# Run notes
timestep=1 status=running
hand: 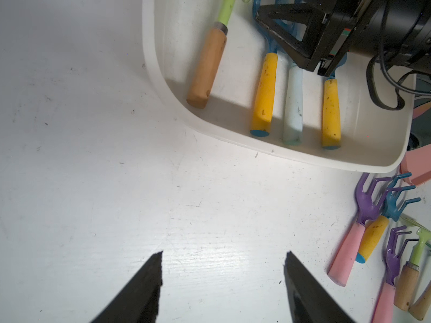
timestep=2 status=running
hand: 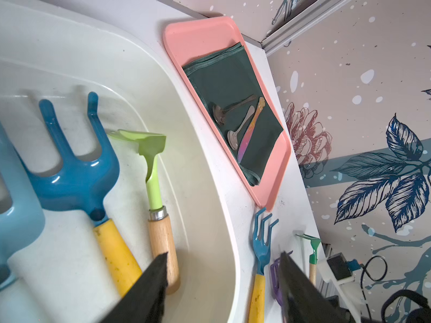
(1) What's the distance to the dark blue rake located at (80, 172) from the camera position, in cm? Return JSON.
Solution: {"estimate_cm": 17.2}
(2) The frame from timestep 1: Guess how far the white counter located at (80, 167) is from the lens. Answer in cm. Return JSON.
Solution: {"estimate_cm": 18.1}
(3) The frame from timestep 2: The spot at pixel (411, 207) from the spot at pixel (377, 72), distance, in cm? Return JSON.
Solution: {"estimate_cm": 37.6}
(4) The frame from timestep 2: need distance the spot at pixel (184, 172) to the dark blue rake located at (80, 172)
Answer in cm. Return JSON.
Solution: {"estimate_cm": 9.9}
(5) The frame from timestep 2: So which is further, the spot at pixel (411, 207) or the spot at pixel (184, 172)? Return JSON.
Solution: {"estimate": "spot at pixel (411, 207)"}
